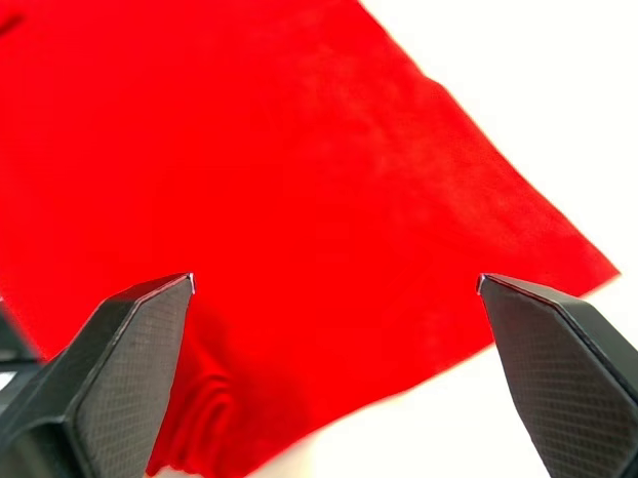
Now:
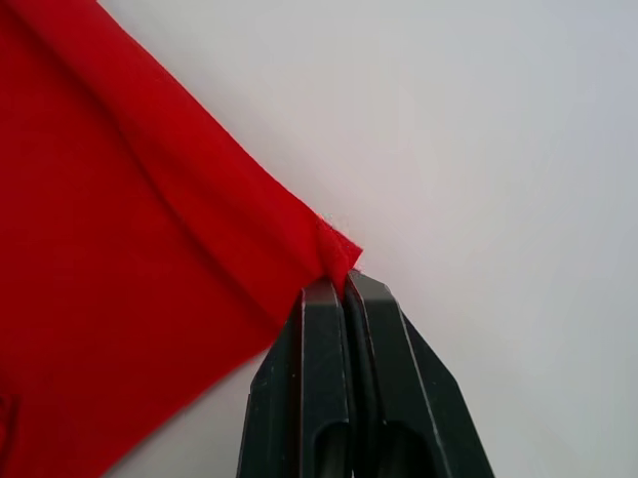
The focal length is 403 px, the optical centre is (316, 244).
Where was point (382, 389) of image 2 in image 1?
on the gripper
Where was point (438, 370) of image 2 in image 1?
on the gripper
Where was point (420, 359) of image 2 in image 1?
on the gripper
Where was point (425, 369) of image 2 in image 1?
on the gripper
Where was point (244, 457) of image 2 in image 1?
on the gripper
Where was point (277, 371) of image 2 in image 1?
on the gripper
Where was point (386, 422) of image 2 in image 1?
on the gripper
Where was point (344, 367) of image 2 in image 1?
on the gripper
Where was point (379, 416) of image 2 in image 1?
on the gripper
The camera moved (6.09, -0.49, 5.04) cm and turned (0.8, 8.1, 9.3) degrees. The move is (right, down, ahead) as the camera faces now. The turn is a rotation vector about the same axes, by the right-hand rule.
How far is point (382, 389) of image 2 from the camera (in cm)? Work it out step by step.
Same point in image 1: it moves with the camera, so can't triangulate
Depth ≈ 5.8 cm
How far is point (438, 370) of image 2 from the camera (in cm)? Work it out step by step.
Same point in image 1: it moves with the camera, so can't triangulate
Depth ≈ 6.2 cm
